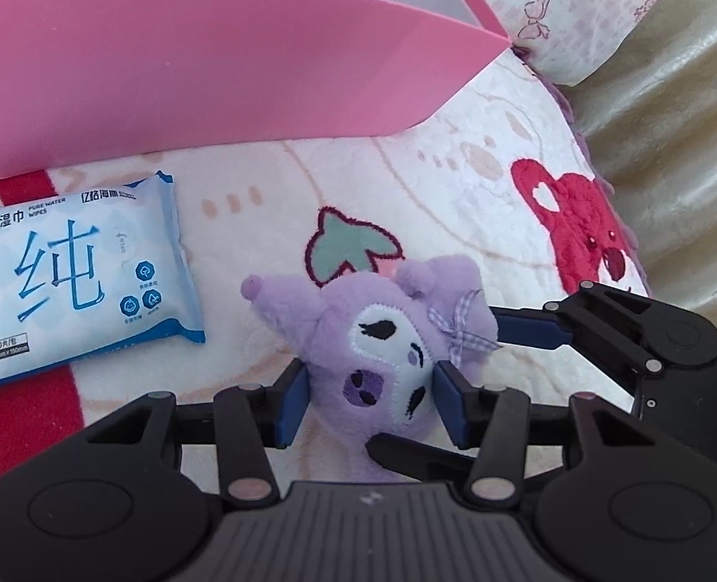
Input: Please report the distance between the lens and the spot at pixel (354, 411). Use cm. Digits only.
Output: 14.1
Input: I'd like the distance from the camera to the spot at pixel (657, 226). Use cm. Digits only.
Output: 59.3
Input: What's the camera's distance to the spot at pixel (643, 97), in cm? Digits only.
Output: 58.6
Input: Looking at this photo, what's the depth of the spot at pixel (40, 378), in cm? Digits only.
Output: 13.4
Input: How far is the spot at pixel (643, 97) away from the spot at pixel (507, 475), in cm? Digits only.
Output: 83.5
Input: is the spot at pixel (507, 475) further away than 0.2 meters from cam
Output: No.
